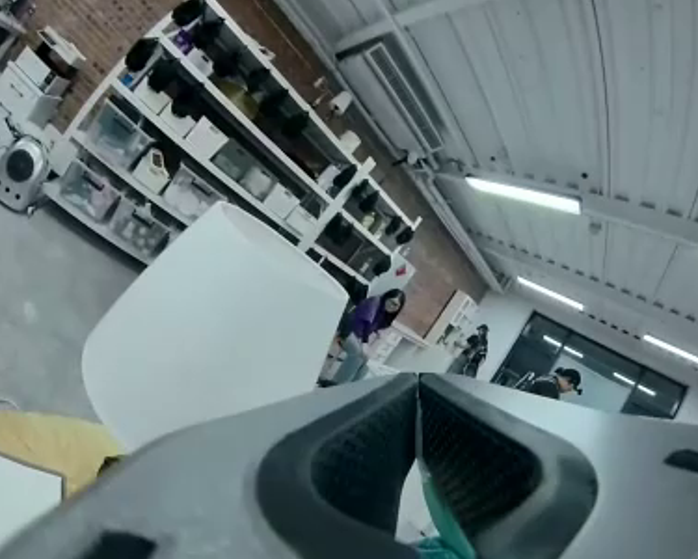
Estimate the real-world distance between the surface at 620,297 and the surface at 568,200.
2.43 metres.
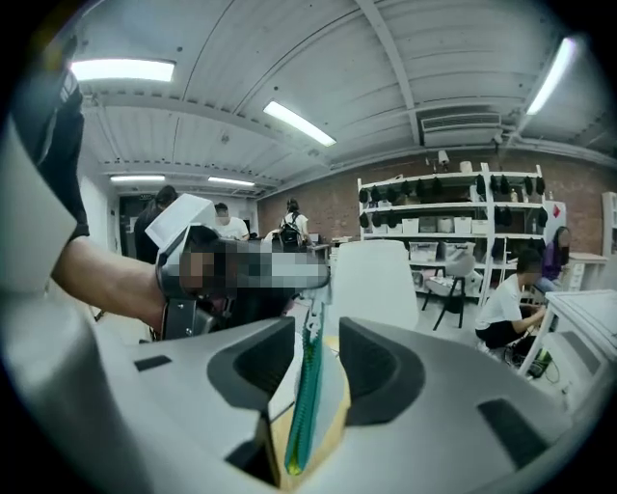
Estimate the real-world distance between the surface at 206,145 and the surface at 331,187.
2.96 metres.
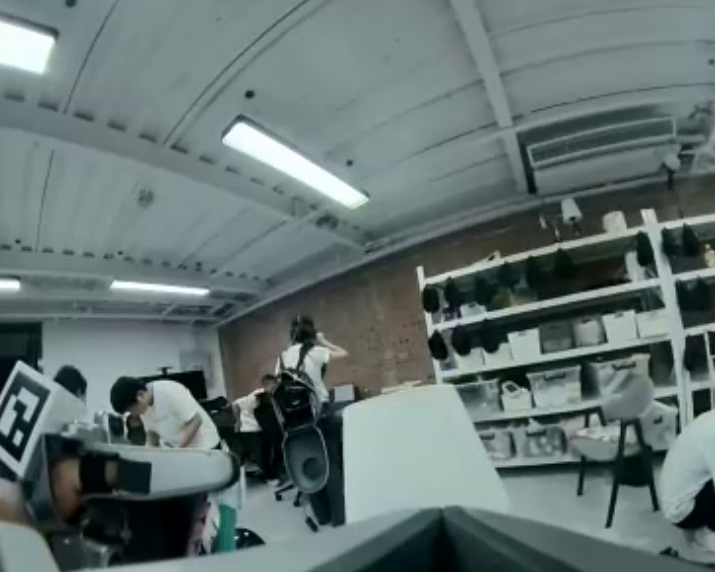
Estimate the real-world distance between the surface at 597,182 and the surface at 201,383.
6.30 metres.
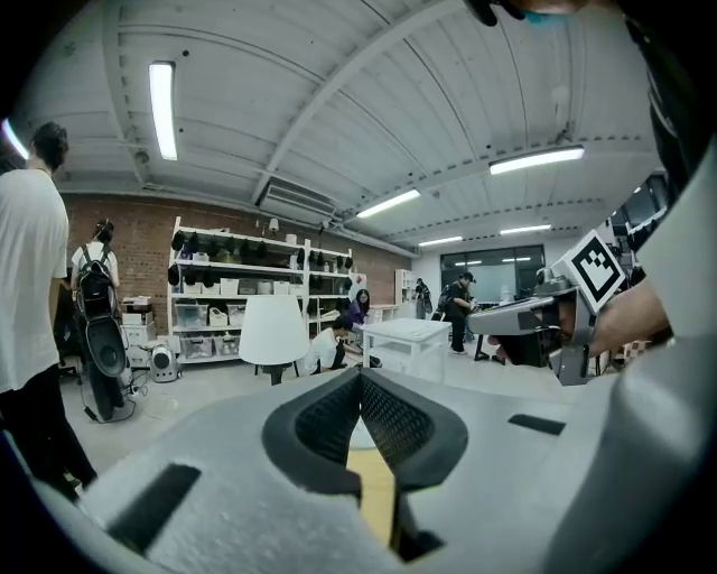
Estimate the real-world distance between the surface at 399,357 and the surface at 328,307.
2.18 metres.
